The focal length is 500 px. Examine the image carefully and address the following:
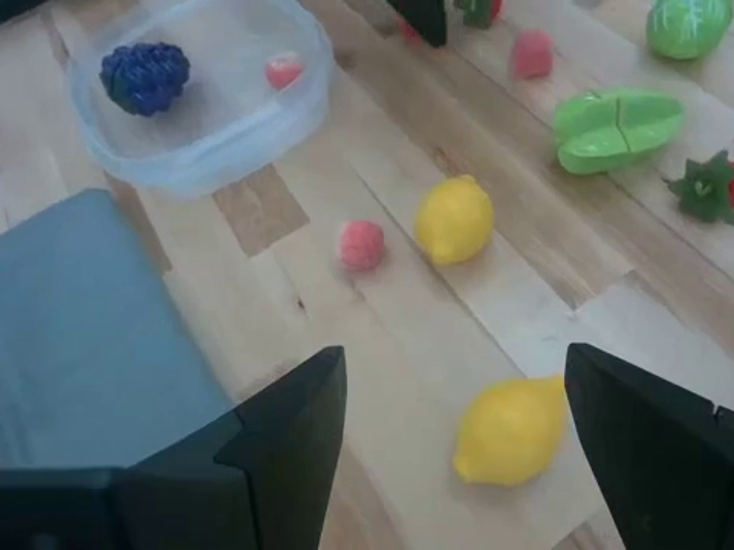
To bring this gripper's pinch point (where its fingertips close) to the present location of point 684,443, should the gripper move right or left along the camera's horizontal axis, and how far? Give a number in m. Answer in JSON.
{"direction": "right", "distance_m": 0.022}

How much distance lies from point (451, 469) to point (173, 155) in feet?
0.78

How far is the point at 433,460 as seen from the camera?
0.24 metres

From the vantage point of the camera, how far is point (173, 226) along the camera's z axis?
13.60 inches

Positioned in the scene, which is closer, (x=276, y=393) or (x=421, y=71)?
(x=276, y=393)

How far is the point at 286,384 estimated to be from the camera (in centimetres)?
8.6

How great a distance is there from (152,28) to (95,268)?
7.87 inches

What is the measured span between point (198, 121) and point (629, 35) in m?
0.32

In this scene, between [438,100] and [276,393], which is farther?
[438,100]

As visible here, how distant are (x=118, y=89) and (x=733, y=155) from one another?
0.41 metres

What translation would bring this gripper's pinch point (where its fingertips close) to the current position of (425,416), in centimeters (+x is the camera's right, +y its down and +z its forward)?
(1.0, 5.3, 14.4)

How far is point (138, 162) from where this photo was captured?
30.4cm

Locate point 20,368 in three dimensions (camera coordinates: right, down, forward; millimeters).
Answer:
(-195, 53, 298)

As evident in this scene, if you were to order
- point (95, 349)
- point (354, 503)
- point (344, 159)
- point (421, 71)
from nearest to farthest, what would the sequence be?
point (354, 503) < point (95, 349) < point (344, 159) < point (421, 71)

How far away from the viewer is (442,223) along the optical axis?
262 millimetres

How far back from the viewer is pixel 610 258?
10.60 inches

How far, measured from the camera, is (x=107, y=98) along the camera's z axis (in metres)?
0.40

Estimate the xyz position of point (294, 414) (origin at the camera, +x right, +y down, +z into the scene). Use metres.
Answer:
(-0.010, 0.021, 0.074)

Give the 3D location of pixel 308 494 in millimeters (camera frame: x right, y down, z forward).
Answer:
(-9, 35, 79)

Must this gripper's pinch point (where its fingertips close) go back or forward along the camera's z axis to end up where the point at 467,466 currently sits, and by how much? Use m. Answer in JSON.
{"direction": "forward", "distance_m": 0.103}

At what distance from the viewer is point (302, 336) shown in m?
0.29

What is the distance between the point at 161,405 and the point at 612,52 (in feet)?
1.21

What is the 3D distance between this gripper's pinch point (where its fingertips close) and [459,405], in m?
0.15

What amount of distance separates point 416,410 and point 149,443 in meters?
0.14

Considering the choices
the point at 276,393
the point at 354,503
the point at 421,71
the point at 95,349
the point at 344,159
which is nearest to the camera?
the point at 276,393

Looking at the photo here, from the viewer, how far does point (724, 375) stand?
0.23 m
